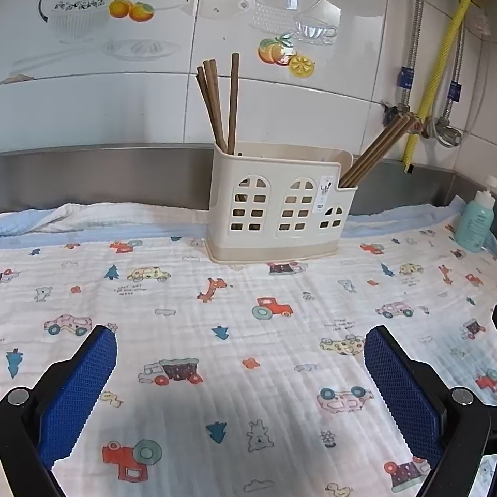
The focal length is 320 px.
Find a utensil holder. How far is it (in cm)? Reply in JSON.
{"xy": [277, 202], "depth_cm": 37.9}
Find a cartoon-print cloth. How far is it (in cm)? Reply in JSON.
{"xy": [240, 431], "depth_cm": 21.5}
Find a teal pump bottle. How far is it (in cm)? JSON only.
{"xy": [476, 221], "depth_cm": 51.5}
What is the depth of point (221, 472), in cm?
18.2
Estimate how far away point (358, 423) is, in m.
0.225
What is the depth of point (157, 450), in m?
0.190
